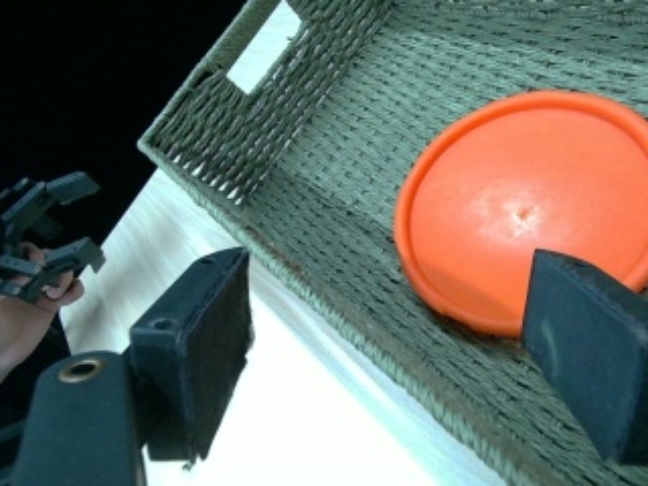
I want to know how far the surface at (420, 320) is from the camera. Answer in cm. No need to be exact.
It's 27 centimeters away.
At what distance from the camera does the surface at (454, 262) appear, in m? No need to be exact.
Around 0.25 meters.
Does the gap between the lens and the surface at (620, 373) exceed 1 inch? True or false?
True.
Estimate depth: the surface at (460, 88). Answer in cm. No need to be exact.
Its depth is about 33 centimeters.
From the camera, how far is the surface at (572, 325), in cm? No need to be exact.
About 8 centimeters from the camera.
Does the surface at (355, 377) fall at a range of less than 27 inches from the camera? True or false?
True.
